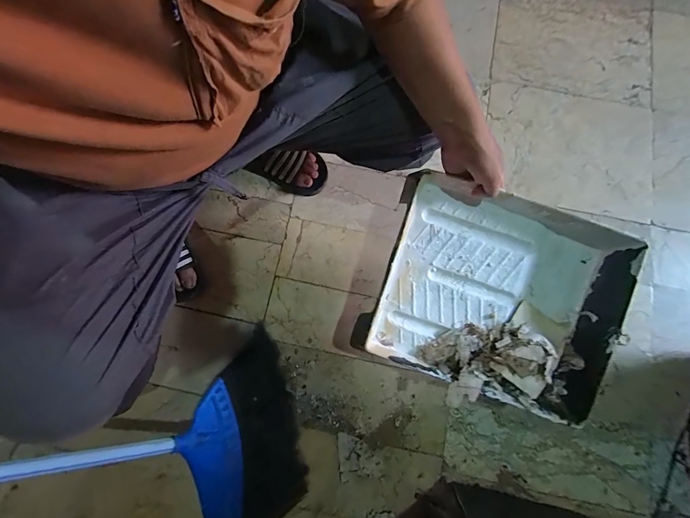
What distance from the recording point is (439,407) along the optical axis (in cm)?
65.0

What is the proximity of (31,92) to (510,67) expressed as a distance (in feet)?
3.202

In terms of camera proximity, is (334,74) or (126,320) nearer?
(126,320)

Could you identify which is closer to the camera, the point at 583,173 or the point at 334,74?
the point at 334,74

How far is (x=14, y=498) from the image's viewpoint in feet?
2.042

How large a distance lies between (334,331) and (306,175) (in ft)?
1.108

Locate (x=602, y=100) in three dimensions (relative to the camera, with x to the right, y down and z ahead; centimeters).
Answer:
(64.9, -40.0, 81.3)

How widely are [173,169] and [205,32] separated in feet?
0.538

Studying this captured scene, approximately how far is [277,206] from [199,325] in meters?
0.312

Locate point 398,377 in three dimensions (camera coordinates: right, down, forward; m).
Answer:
(0.108, 0.242, 0.654)

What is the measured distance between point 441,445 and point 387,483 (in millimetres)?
128

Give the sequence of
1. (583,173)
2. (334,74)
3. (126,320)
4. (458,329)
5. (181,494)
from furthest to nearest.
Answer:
1. (583,173)
2. (181,494)
3. (458,329)
4. (334,74)
5. (126,320)

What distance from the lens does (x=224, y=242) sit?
693 millimetres

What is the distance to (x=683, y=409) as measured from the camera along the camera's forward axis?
0.685m

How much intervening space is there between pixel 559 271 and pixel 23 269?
0.700m

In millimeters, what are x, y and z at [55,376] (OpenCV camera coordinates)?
(-267, 109, 298)

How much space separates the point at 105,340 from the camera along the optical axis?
33.1cm

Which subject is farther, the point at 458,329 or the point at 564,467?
the point at 564,467

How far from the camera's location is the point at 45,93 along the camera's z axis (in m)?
0.208

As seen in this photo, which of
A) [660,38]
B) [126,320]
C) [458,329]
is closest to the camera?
[126,320]

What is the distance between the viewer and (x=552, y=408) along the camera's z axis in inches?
19.74

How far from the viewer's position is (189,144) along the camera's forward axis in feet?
1.048

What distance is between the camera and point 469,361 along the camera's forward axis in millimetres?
483
